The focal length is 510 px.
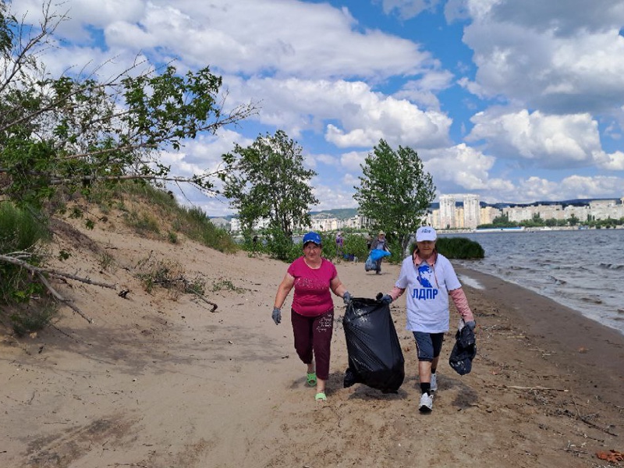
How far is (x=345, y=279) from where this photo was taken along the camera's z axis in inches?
696

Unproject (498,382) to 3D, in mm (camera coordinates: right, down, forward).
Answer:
(2301, 1830, 6271)

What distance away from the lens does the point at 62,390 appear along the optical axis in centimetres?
512

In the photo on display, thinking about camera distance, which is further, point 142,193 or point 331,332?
point 142,193

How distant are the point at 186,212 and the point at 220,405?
53.1 feet

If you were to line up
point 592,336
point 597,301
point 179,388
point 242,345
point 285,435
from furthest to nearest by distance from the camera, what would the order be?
point 597,301
point 592,336
point 242,345
point 179,388
point 285,435

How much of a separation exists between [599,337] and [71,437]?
33.7 feet

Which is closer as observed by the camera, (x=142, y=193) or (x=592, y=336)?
(x=592, y=336)

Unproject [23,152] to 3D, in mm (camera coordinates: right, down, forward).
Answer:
(-2761, -779, 4919)

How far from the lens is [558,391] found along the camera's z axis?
6375mm

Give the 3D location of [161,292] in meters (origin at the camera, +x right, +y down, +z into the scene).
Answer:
(-2.67, 1.04, 9.09)

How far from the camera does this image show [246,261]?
18043mm

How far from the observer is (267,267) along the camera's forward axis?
59.6ft

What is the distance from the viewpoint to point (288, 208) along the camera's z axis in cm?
2580

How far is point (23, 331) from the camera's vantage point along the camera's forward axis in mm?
5800

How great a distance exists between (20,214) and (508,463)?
22.0ft

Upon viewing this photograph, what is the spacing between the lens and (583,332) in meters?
11.2

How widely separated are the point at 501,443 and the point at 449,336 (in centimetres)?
475

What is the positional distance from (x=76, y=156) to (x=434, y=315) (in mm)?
4112

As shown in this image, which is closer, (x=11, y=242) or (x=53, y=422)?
(x=53, y=422)

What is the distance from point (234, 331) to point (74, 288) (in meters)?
2.48

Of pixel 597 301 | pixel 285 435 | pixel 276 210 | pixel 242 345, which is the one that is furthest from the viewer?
pixel 276 210

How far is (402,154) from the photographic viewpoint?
1189 inches
